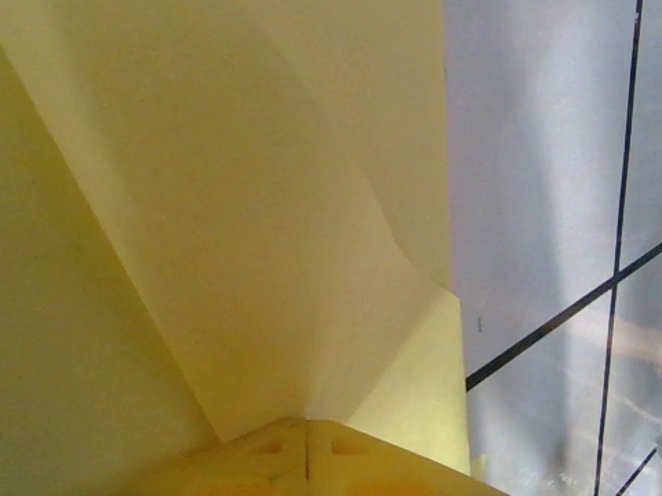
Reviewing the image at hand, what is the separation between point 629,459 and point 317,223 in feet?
0.672

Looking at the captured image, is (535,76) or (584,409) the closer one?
(535,76)

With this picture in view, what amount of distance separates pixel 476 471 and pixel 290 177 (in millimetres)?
99

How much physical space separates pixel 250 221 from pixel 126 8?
3.2cm

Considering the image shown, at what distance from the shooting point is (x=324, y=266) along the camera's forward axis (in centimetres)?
9.0

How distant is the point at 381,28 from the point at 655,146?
13.3cm

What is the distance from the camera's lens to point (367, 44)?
0.088 m

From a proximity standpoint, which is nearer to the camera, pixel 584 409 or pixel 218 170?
pixel 218 170

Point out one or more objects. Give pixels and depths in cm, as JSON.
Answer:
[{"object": "paper", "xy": [197, 190], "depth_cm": 7.2}]

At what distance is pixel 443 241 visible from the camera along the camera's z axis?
0.113m

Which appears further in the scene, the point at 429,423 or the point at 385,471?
the point at 429,423

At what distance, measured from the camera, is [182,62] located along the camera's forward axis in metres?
0.067

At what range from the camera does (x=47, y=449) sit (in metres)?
0.065

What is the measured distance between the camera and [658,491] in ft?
0.872

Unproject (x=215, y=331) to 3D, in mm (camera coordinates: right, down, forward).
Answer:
(-17, 12, 78)

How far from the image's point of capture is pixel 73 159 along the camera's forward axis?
0.061 meters

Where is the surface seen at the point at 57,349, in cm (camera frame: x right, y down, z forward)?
(-3.3, 1.2, 6.4)

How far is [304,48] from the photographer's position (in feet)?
0.262
